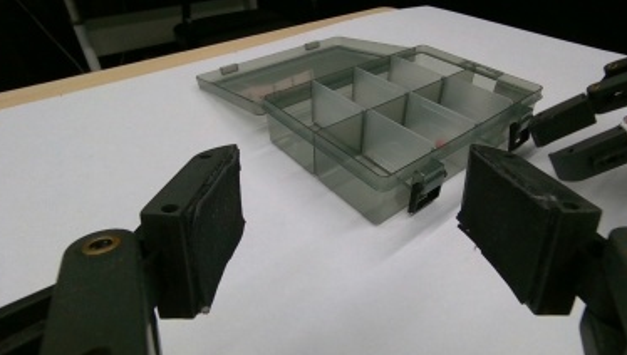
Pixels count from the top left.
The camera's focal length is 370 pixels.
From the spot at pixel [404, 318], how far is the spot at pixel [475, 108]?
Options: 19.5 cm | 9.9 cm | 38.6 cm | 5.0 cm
19.5 cm
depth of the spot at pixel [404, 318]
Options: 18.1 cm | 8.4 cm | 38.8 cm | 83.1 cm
18.1 cm
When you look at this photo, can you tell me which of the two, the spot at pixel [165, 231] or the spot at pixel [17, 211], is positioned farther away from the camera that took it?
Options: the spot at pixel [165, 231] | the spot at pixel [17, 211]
the spot at pixel [17, 211]
